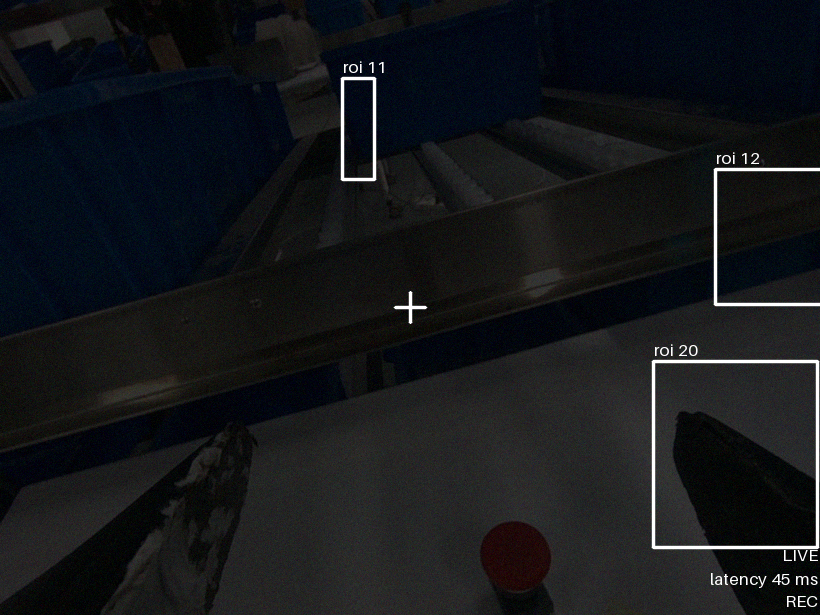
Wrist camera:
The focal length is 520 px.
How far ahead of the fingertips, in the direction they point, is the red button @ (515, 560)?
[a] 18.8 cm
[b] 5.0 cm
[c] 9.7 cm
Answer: [c]
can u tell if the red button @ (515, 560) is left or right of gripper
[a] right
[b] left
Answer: [a]
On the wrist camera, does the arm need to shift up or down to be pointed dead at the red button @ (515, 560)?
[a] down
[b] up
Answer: [a]
